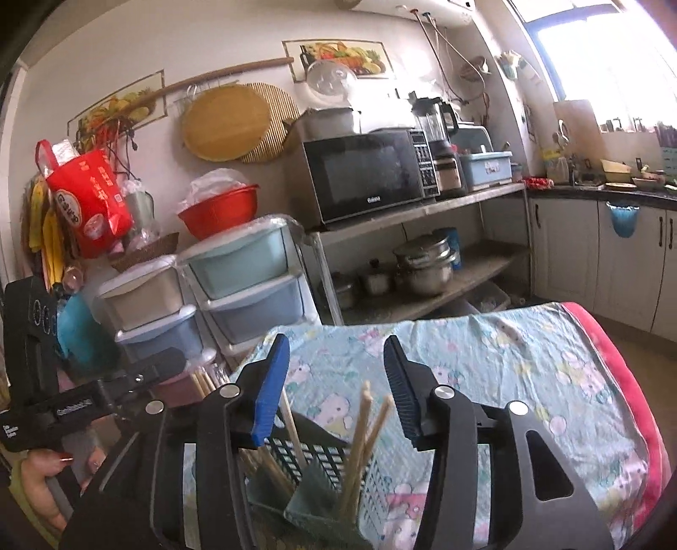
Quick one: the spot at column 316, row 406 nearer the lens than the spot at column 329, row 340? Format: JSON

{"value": true}

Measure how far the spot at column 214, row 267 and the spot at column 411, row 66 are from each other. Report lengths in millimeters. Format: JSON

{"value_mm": 1500}

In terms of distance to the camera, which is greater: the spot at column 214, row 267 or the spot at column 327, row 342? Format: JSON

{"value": "spot at column 214, row 267"}

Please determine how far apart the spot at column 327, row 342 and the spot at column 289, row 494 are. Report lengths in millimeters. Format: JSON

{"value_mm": 403}

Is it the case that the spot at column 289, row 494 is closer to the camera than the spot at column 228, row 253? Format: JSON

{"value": true}

